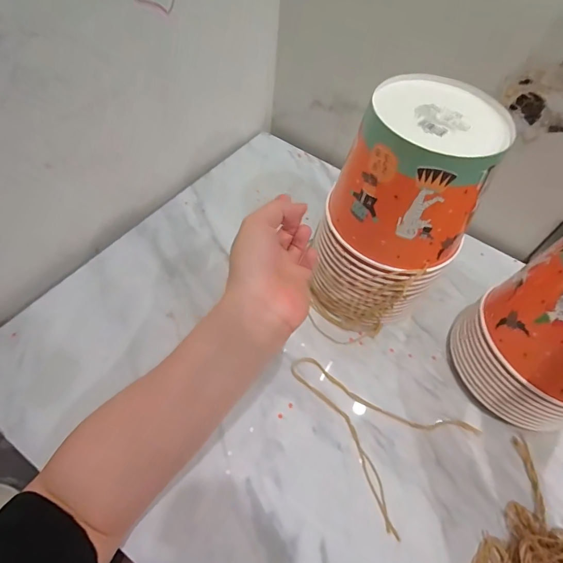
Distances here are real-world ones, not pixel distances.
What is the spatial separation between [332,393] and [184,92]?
44.8cm

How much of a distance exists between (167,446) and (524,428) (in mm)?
396

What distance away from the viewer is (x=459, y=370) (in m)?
0.47

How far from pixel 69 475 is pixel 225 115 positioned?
1.778ft

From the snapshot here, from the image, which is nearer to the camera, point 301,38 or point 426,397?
point 426,397

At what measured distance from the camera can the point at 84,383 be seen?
0.45m

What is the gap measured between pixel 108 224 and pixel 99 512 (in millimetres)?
384

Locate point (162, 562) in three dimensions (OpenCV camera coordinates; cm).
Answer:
(-10.8, 25.4, 35.1)

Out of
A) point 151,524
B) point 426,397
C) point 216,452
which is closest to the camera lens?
point 151,524

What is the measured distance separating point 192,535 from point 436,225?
372mm

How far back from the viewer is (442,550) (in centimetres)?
37.5

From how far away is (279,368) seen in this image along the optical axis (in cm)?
45.9

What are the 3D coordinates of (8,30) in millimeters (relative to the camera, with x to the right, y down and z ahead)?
(-229, -210, 325)

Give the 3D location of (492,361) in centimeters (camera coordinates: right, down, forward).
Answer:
(22.9, 8.7, 42.2)

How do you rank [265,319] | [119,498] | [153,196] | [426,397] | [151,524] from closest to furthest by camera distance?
[265,319], [119,498], [151,524], [426,397], [153,196]

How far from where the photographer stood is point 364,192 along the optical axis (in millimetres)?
377

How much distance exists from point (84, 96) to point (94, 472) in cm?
38.3

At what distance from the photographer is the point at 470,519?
0.39 m

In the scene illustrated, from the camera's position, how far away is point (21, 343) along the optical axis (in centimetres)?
45.6

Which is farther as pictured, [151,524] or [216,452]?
[216,452]

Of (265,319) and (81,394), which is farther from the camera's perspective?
(81,394)

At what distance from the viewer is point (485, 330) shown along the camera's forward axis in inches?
16.86

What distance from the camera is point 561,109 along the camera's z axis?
461 mm
